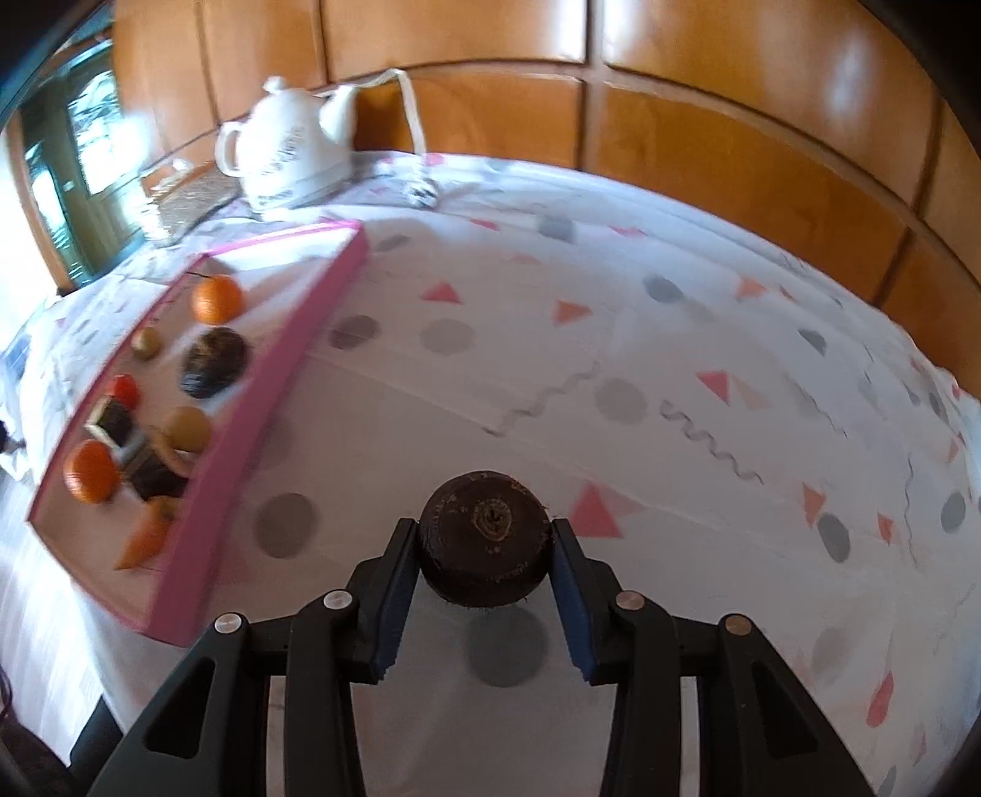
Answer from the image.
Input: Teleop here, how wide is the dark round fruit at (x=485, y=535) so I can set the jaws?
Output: Probably around 0.038 m.
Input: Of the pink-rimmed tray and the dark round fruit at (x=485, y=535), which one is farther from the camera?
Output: It's the pink-rimmed tray.
